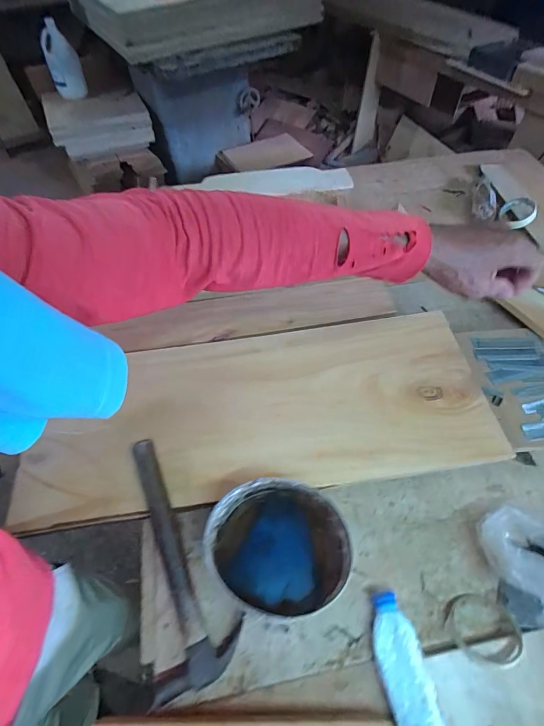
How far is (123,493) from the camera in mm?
571

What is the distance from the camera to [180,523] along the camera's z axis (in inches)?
23.18

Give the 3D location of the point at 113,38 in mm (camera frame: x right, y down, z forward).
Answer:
(-774, -1580, 1816)

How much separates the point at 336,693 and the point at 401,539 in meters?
0.22

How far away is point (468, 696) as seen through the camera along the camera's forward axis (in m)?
0.46

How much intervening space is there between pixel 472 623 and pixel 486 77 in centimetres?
229.0

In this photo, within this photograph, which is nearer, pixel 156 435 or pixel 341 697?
pixel 341 697

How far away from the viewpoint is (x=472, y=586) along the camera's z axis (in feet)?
1.76

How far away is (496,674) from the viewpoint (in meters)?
0.46

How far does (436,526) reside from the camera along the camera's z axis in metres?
0.58

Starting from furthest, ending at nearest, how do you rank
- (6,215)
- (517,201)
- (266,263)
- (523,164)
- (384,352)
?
(523,164) > (517,201) > (384,352) > (266,263) > (6,215)

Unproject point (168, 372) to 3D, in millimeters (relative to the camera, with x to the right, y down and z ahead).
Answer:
(-193, 18, 689)

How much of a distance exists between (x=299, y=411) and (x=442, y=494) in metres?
0.27

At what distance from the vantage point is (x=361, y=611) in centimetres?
52.3

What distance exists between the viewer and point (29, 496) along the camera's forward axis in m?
0.58

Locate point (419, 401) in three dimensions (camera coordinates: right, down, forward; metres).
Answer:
(0.263, 0.070, 0.662)

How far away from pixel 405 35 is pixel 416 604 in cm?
277.7

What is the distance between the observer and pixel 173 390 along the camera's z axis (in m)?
0.67

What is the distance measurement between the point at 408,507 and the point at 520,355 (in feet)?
1.26

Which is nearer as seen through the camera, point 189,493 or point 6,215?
point 6,215

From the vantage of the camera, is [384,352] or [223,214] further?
[384,352]

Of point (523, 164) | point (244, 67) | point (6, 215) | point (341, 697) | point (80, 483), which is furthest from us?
point (244, 67)

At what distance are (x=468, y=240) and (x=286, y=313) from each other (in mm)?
440
